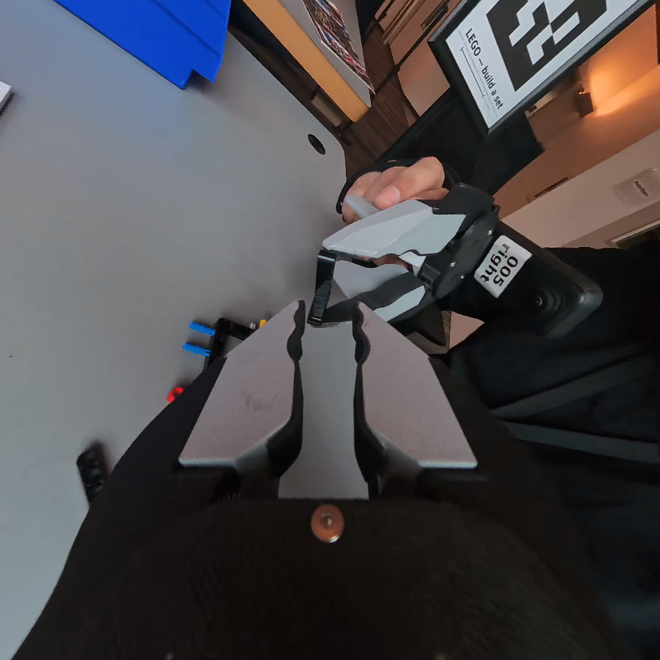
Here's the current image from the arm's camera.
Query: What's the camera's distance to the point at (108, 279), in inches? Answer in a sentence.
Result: In this image, the depth of the point at (108, 279) is roughly 6.6 inches.
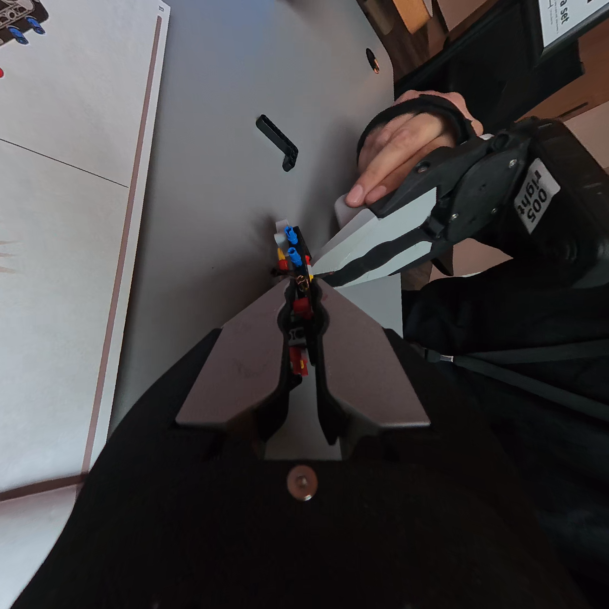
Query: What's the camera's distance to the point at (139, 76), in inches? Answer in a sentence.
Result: In this image, the depth of the point at (139, 76) is roughly 5.6 inches.
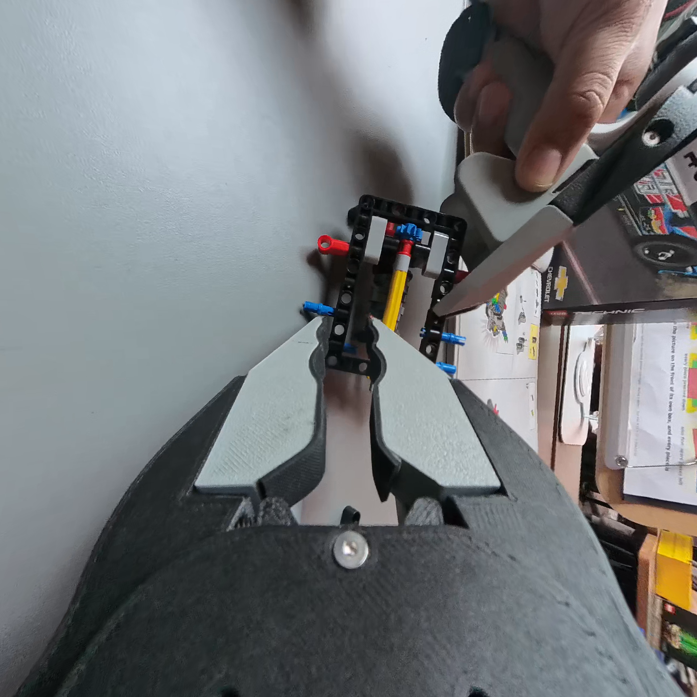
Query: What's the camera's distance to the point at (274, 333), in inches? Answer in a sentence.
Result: In this image, the depth of the point at (274, 333) is roughly 5.5 inches.
